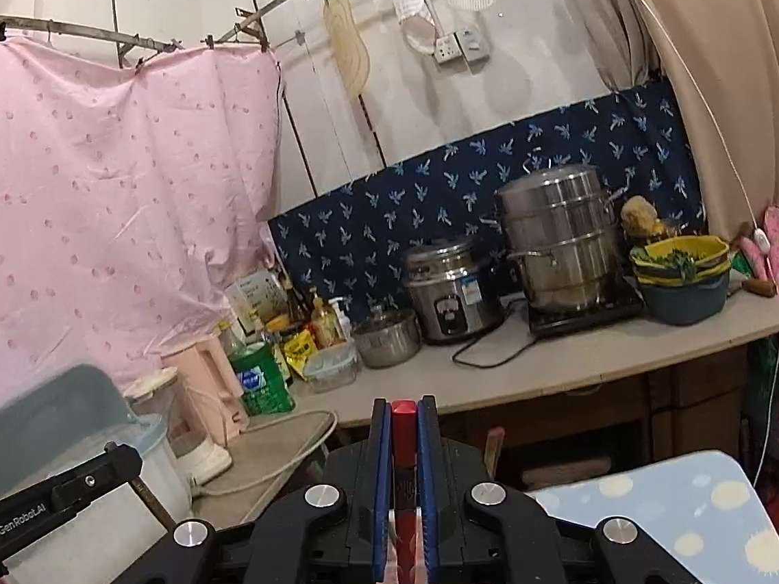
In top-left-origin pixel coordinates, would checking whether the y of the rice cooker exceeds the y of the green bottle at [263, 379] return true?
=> no
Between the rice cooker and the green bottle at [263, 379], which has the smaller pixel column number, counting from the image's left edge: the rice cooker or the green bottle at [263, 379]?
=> the green bottle
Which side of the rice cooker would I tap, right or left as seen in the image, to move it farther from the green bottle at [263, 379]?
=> left
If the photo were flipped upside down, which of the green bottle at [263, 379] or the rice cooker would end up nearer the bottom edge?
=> the rice cooker
